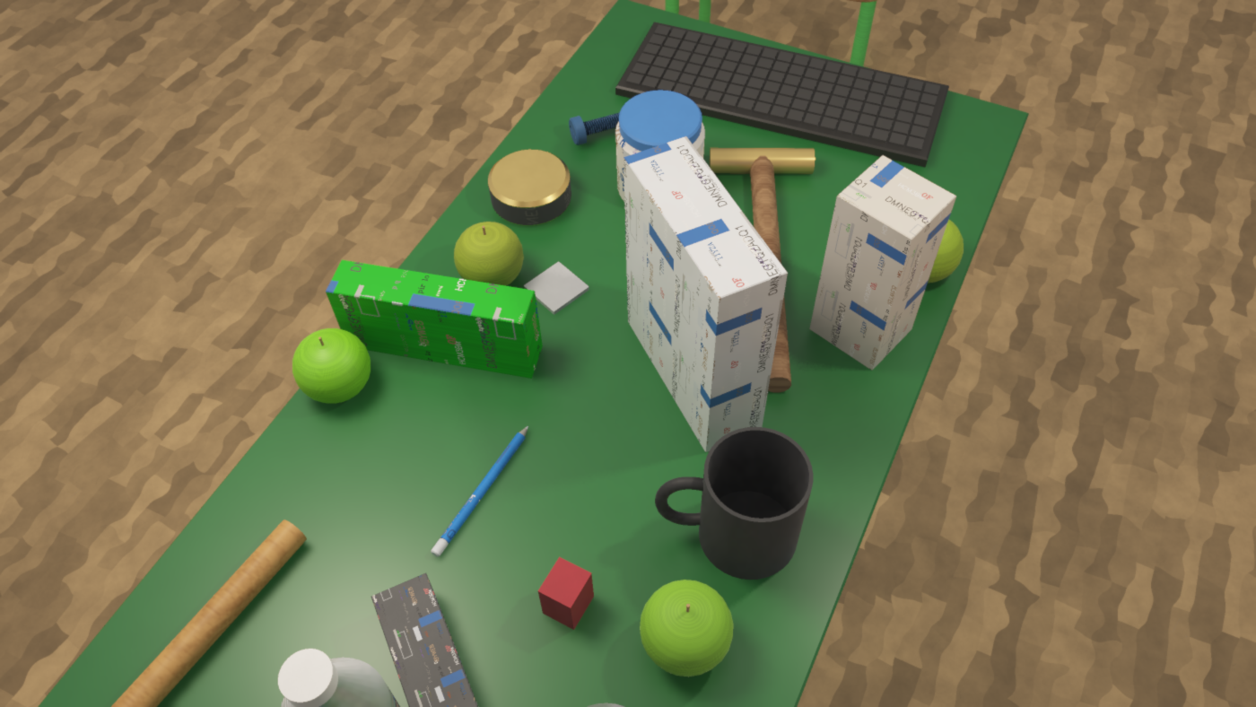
the spot at (702, 69) vs the spot at (257, 217) closest: The spot at (702, 69)
the box at (879, 259) vs the can at (529, 187) closest: The box
the keyboard at (790, 92) vs the block at (566, 593) closest: The block
the spot at (339, 292) vs the spot at (337, 235) closest: The spot at (339, 292)
the spot at (340, 694) vs the spot at (161, 143) closest: The spot at (340, 694)
distance camera to the spot at (263, 48): 256.2 centimetres
Euclidean the spot at (339, 292)–the keyboard at (790, 92): 56.0 centimetres
